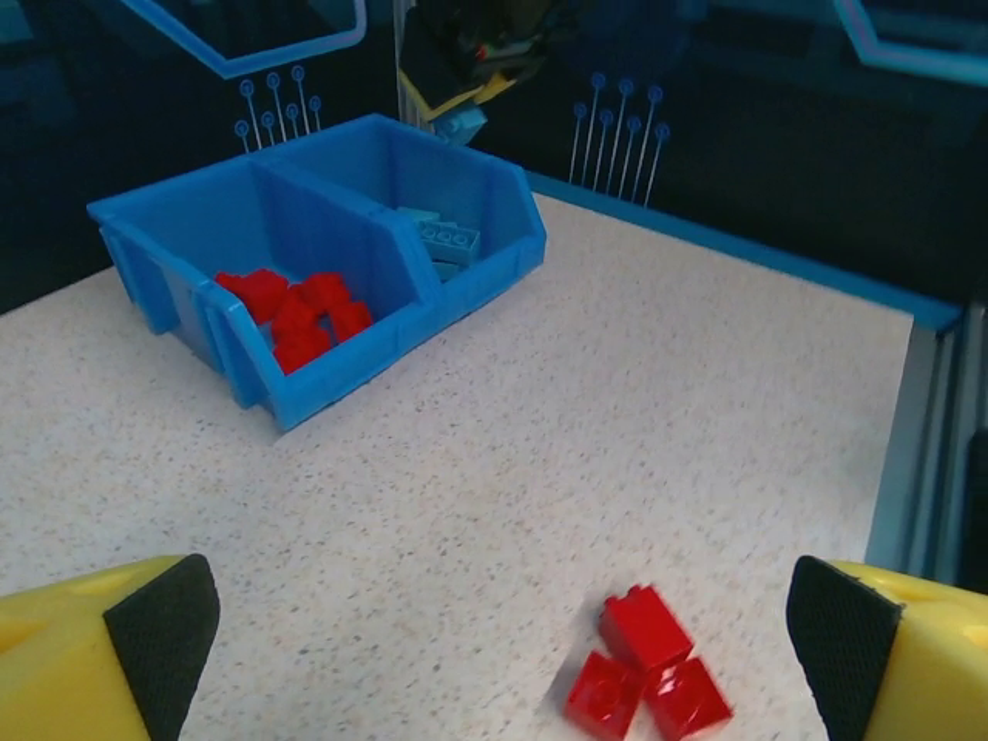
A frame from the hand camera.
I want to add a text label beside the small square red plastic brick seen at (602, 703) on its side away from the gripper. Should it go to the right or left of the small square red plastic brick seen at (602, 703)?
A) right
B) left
A
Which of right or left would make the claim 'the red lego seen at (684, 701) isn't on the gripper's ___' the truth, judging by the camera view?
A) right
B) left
B
